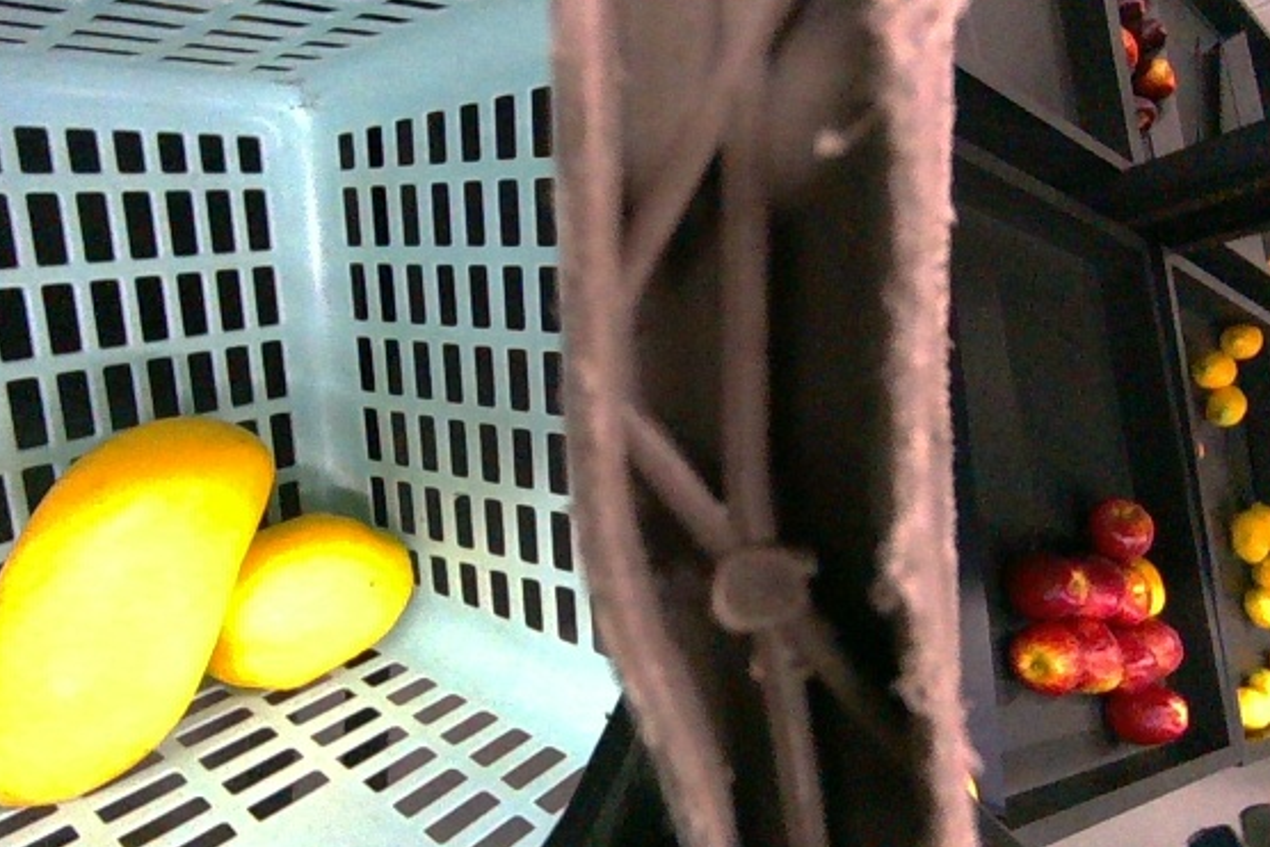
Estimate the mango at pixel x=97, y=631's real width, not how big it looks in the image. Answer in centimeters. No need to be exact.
6
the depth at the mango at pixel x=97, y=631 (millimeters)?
232
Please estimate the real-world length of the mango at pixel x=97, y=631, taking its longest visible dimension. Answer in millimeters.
111
